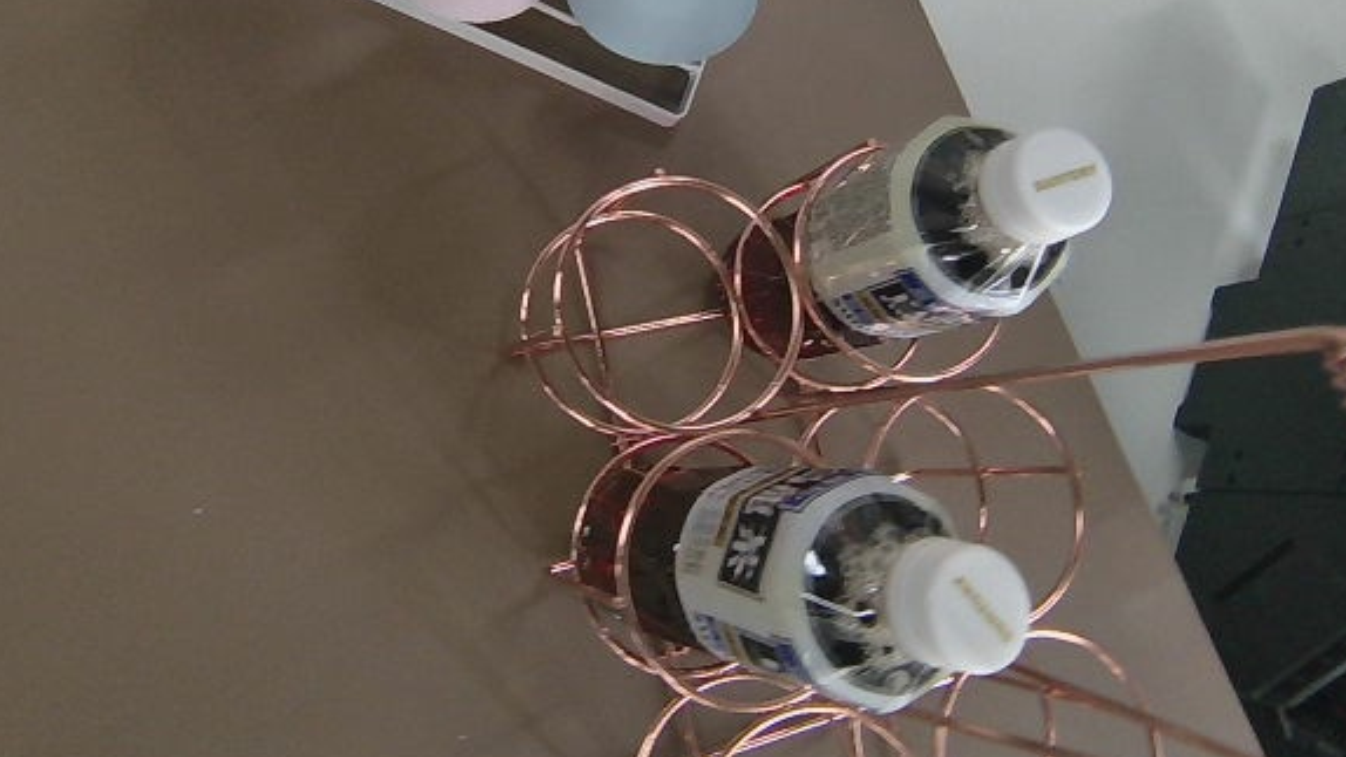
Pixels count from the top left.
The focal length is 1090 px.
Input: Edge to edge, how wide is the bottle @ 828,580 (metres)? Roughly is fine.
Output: 0.06 m
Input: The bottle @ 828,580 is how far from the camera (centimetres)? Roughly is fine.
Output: 30 cm
